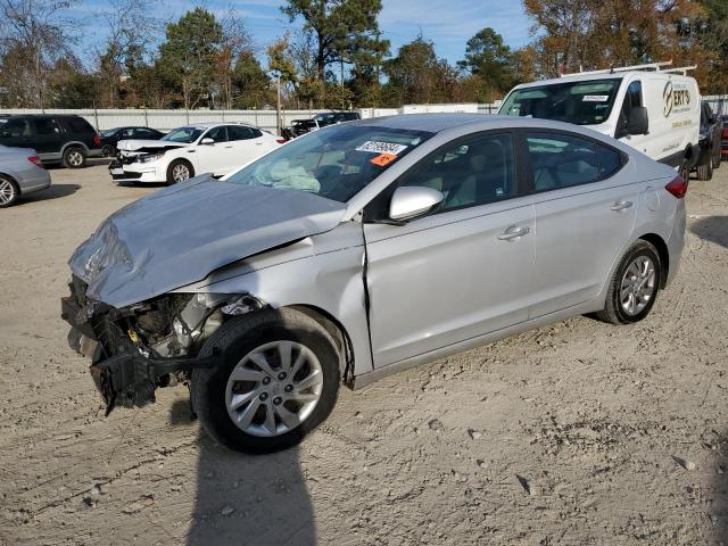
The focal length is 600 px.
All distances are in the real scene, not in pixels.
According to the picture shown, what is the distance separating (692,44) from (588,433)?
143ft

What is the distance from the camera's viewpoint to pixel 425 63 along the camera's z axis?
162 feet

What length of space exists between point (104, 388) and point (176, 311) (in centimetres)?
48

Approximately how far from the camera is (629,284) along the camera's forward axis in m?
4.54

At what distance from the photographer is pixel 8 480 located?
287 cm

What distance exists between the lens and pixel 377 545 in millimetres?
2447

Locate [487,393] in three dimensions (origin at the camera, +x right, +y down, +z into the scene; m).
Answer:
(0.76, 0.74, 3.70)

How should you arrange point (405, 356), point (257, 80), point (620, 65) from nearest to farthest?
point (405, 356) → point (620, 65) → point (257, 80)

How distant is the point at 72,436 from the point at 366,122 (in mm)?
2723

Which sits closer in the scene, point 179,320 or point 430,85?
point 179,320

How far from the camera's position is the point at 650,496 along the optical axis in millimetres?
2732

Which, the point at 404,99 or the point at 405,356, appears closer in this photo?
the point at 405,356

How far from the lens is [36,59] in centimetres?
3359

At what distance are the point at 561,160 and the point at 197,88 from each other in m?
42.4

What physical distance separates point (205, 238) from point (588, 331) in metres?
3.09

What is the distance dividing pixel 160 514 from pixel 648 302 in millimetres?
3858

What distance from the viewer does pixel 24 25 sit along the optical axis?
32375 millimetres

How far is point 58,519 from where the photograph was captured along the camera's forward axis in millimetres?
2607

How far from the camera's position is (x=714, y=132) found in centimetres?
1394

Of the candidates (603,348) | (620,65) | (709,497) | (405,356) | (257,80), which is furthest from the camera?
(257,80)

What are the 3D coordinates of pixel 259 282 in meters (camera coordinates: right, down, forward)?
(-0.49, 0.05, 2.85)

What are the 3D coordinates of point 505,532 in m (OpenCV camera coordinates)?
(0.59, 1.09, 2.52)

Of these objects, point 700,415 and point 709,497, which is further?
point 700,415
